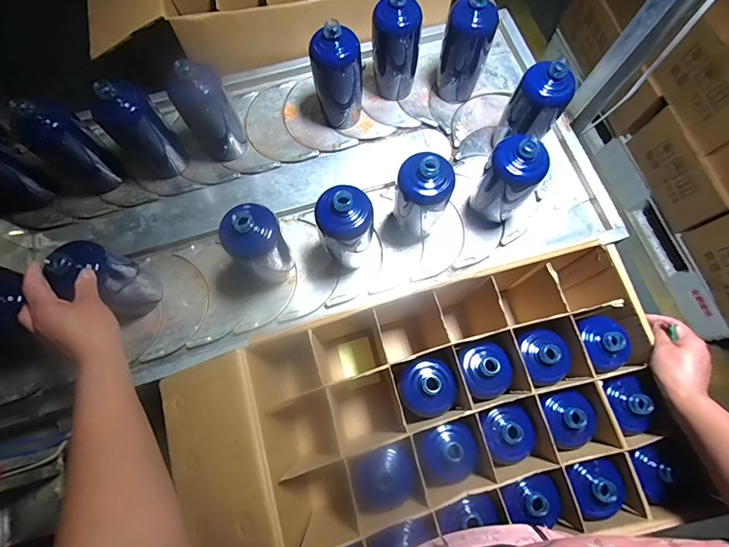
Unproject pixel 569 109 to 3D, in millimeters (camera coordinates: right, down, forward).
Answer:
(387, -310, 724)

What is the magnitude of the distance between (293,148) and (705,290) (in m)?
1.378

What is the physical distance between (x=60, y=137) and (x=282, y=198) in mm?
338

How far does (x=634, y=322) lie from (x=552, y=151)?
37.7 cm

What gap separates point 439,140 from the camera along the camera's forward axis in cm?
71.7

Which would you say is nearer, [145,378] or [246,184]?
[145,378]

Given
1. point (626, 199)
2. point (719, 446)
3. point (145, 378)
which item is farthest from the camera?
point (626, 199)

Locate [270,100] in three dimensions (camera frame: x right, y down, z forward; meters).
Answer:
(-0.185, -0.339, 0.752)

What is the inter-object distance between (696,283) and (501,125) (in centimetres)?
106.7

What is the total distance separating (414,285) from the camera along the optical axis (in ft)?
2.176

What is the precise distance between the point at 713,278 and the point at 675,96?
57.5 cm

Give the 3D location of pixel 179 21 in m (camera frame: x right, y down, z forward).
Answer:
(-0.324, -0.440, 0.670)

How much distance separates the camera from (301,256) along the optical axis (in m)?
0.668

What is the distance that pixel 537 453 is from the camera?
1.774ft

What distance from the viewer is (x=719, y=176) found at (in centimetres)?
110.4

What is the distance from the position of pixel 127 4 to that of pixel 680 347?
3.420 ft

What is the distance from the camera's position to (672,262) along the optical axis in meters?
1.350

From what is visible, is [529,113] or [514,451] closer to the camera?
[514,451]

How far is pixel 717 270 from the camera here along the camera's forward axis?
1.174 metres

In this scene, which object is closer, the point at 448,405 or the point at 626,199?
the point at 448,405

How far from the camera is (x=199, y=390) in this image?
0.545 meters

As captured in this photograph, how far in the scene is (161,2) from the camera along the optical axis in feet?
2.230

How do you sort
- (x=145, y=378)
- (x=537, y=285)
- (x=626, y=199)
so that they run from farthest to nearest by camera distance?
(x=626, y=199)
(x=537, y=285)
(x=145, y=378)
